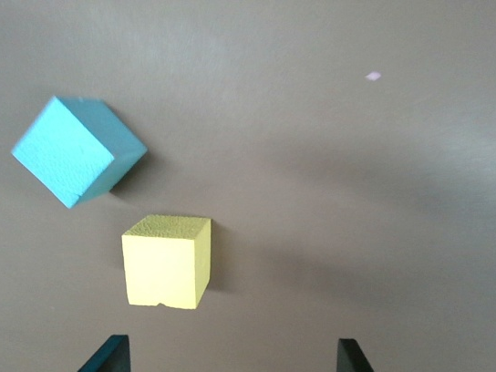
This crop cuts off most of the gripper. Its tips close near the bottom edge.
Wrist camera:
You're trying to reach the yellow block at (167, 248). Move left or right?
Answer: Left for the yellow block at (167, 248).
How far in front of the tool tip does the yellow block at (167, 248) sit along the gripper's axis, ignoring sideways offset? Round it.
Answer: The yellow block at (167, 248) is 5 in ahead.
